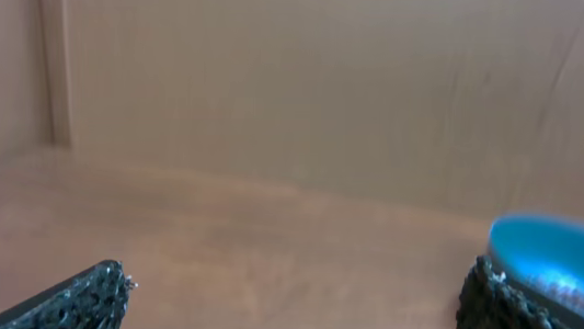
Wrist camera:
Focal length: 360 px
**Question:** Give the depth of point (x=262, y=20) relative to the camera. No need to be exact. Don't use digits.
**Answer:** five hundred sixty millimetres

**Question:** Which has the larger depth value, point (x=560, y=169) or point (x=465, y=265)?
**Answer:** point (x=560, y=169)

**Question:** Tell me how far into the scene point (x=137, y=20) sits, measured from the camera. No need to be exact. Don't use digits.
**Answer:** five hundred eighty-seven millimetres

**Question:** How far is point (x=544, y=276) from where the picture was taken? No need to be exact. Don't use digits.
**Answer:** three hundred ninety-five millimetres

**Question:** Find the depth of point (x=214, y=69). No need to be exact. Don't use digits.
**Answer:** six hundred millimetres

